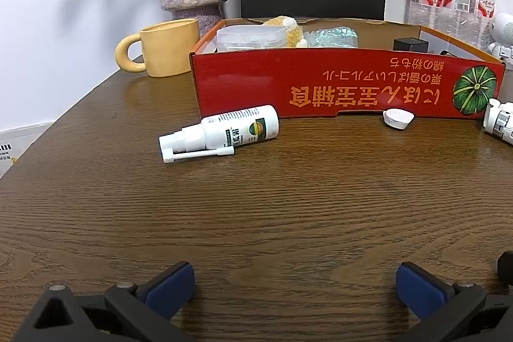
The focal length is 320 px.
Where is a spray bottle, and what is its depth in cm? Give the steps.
Position in the image: (220, 134)
Edge pixels: (159, 147), (279, 123)
Size in the image = √((279 - 159)² + (147 - 123)²) = 122 px
Physical size ≈ 9.8 cm
Distance from the camera = focal length × physical size / size in the image = 320 × 9.8 / 122 = 25.7 cm
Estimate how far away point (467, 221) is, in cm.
18.9
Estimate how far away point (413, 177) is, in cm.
22.7
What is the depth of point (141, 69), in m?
0.441
